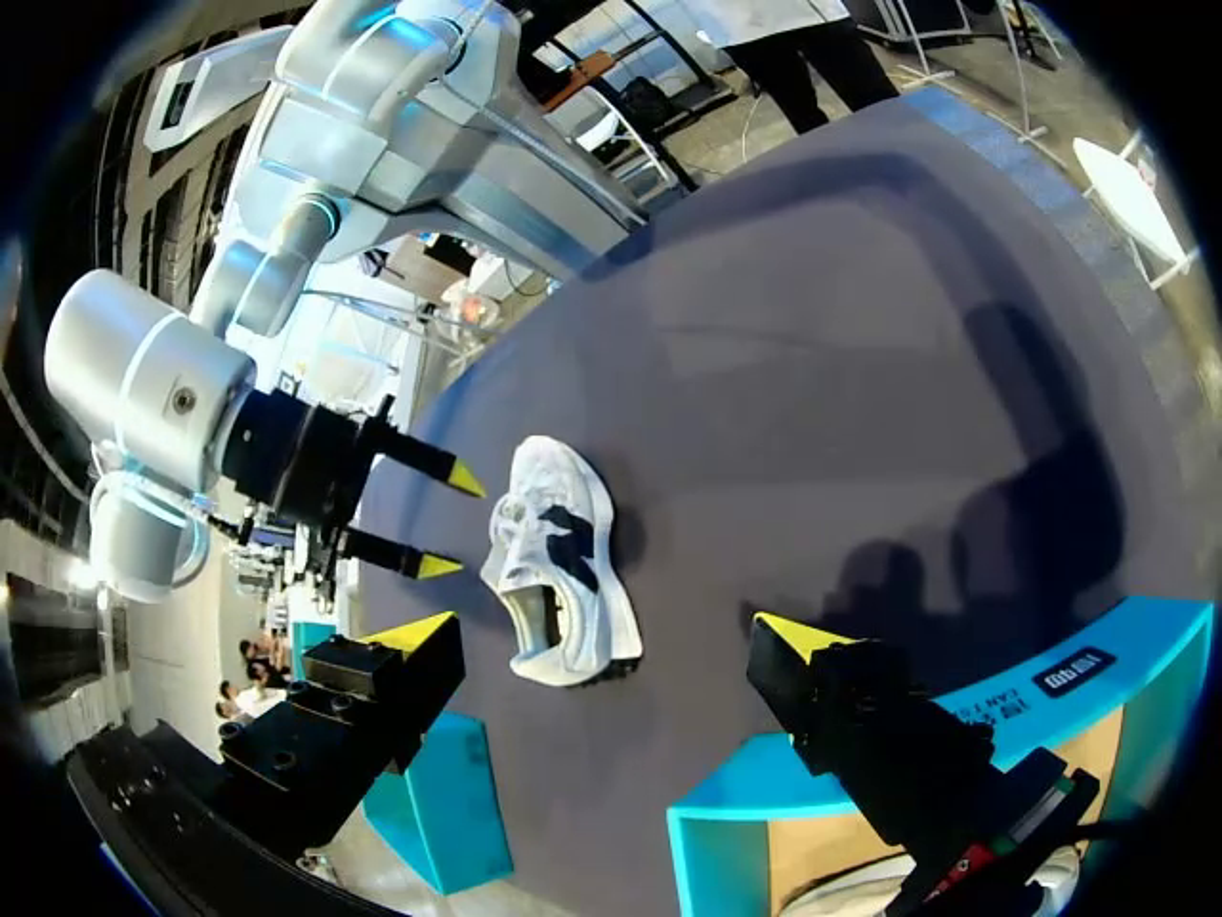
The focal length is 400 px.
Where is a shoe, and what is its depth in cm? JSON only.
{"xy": [548, 572], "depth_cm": 35.5}
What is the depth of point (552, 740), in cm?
41.4
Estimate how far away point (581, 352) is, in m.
0.537
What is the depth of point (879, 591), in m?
0.249
